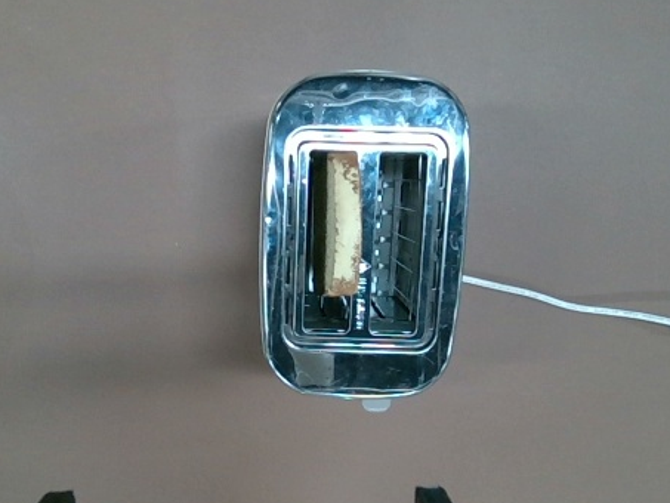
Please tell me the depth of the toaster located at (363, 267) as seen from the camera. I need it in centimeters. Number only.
44.2
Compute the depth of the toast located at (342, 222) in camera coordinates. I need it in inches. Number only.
15.9
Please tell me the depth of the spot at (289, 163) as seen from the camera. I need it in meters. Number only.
0.430
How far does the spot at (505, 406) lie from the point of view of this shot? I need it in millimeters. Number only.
651
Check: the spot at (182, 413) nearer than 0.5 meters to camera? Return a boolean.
False
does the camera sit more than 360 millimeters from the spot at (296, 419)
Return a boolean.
True
